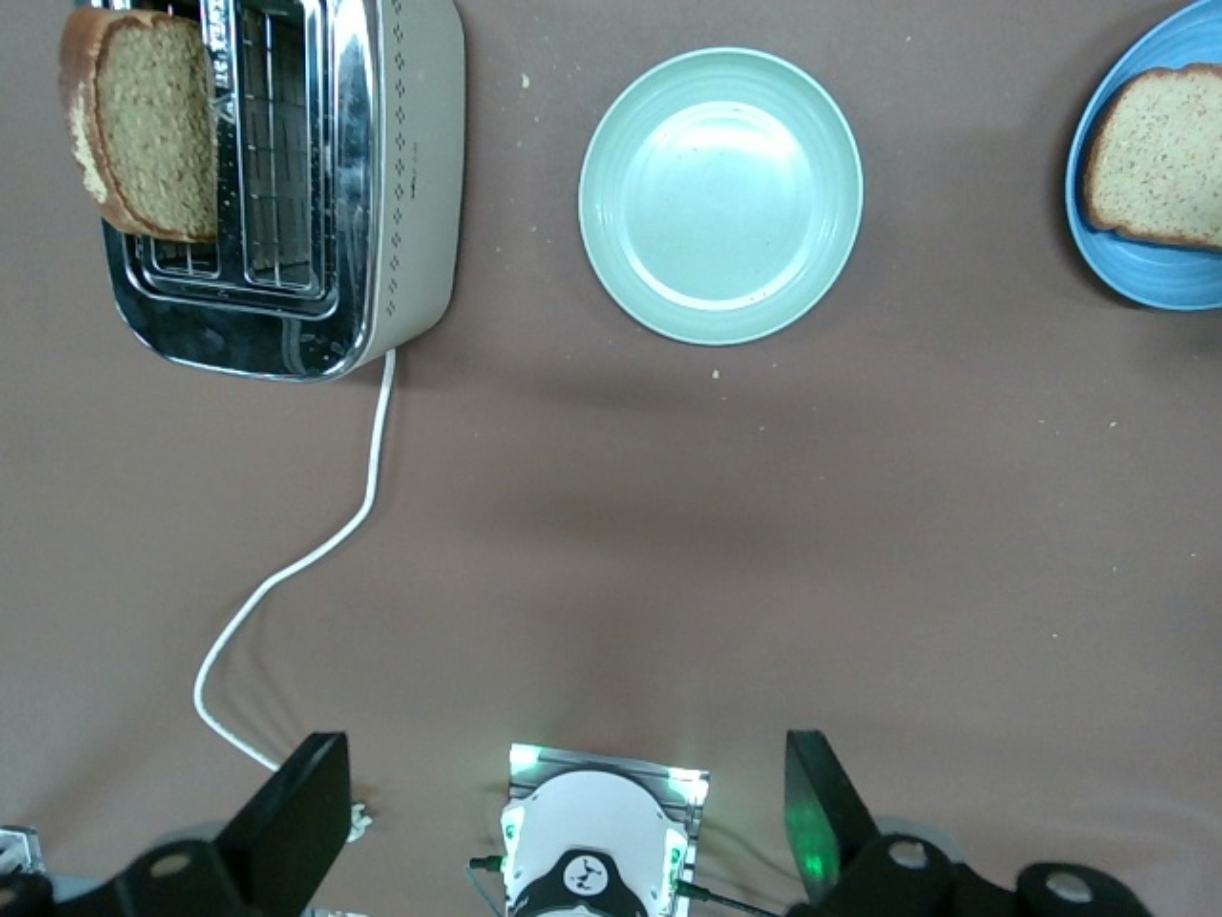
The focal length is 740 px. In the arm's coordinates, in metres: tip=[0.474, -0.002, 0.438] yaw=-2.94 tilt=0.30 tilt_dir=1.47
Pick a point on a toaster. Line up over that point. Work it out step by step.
Toaster: at (325, 272)
Going straight down, the gripper lands at: (654, 336)
Gap right in the image ≈ -0.170 m
Gap up in the image ≈ 0.073 m
Image right, in the arm's axes = (cos(yaw), sin(yaw)) = (cos(-2.94), sin(-2.94)) = (-0.980, -0.200)
Image up, in the arm's axes = (-sin(yaw), cos(yaw)) = (0.200, -0.980)
Move = gap right × image right + gap up × image up = -0.170 × (-0.980, -0.200) + 0.073 × (0.200, -0.980) = (0.181, -0.038) m
New position = tip + move = (0.474, -0.002) + (0.181, -0.038) = (0.655, -0.040) m
Distance to move = √(0.181² + (-0.038)²) = 0.185 m
Lined up to begin with (within 0.02 m)? 0.185 ≥ 0.02, so no
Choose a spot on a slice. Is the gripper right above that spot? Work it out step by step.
Slice: at (134, 67)
Going straight down, the gripper lands at: (654, 336)
Gap right in the image ≈ -0.236 m
Gap up in the image ≈ 0.171 m
Image right, in the arm's axes = (cos(yaw), sin(yaw)) = (cos(-2.94), sin(-2.94)) = (-0.980, -0.200)
Image up, in the arm's axes = (-sin(yaw), cos(yaw)) = (0.200, -0.980)
Move = gap right × image right + gap up × image up = -0.236 × (-0.980, -0.200) + 0.171 × (0.200, -0.980) = (0.265, -0.120) m
New position = tip + move = (0.474, -0.002) + (0.265, -0.120) = (0.739, -0.122) m
Distance to move = √(0.265² + (-0.120)²) = 0.291 m
Lined up (within 0.02 m)? 0.291 ≥ 0.02, so no
